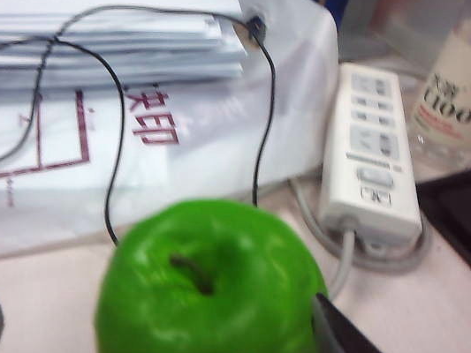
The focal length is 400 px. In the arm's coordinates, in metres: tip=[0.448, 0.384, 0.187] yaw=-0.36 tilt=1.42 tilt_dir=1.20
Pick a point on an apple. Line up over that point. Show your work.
Apple: at (212, 276)
Going straight down, the gripper lands at: (153, 344)
Gap right in the picture: about 0.016 m
Gap up in the picture: about 0.021 m
Picture right, in the arm's axes = (cos(yaw), sin(yaw)) = (cos(-0.36), sin(-0.36)) = (0.936, -0.352)
Picture up, in the arm's axes = (-sin(yaw), cos(yaw)) = (0.352, 0.936)
Move = gap right * picture right + gap up * picture up = 0.016 * (0.936, -0.352) + 0.021 * (0.352, 0.936) = (0.022, 0.014) m
New position = tip + move = (0.448, 0.384) + (0.022, 0.014) = (0.470, 0.398) m
Distance to move = sqrt(0.022^2 + 0.014^2) = 0.026 m
Lined up before moving (within 0.02 m)? 0.026 >= 0.02, so no
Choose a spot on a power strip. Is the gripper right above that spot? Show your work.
Power strip: at (368, 196)
Going straight down, the gripper lands at: (153, 344)
Gap right in the picture: about 0.125 m
Gap up in the picture: about 0.127 m
Picture right, in the arm's axes = (cos(yaw), sin(yaw)) = (cos(-0.36), sin(-0.36)) = (0.936, -0.352)
Picture up, in the arm's axes = (-sin(yaw), cos(yaw)) = (0.352, 0.936)
Move = gap right * picture right + gap up * picture up = 0.125 * (0.936, -0.352) + 0.127 * (0.352, 0.936) = (0.162, 0.075) m
New position = tip + move = (0.448, 0.384) + (0.162, 0.075) = (0.610, 0.459) m
Distance to move = sqrt(0.162^2 + 0.075^2) = 0.179 m
Lined up (within 0.02 m)? 0.179 >= 0.02, so no
